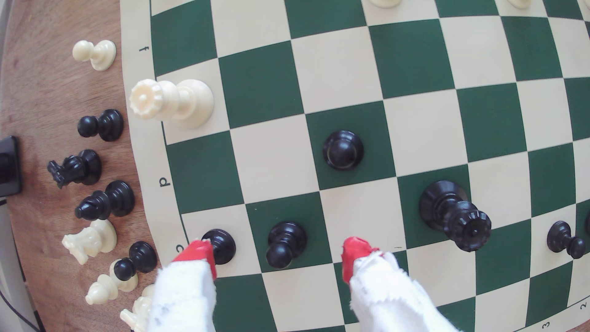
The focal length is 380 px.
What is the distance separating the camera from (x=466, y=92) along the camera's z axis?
0.169 m

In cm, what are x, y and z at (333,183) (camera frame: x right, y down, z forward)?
(1.1, 0.5, 18.0)

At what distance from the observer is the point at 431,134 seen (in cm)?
17.3

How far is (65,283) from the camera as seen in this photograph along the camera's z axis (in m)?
0.209

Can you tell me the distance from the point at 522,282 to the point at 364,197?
110 millimetres

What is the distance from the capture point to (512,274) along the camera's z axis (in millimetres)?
177

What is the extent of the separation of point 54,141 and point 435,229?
0.235 meters

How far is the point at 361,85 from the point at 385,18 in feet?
0.120

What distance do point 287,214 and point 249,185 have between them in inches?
0.92

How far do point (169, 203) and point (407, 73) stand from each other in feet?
0.454

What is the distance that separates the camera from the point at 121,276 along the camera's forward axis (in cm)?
16.9

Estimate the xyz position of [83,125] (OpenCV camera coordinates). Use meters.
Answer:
(-0.115, -0.024, 0.158)

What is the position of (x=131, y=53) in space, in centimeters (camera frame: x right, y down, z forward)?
(-9.9, -6.7, 18.0)

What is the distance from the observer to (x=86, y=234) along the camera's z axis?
0.582 feet

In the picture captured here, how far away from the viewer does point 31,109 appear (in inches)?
7.53

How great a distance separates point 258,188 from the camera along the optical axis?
0.604 feet

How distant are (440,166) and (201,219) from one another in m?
0.123

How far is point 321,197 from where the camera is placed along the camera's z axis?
0.596ft
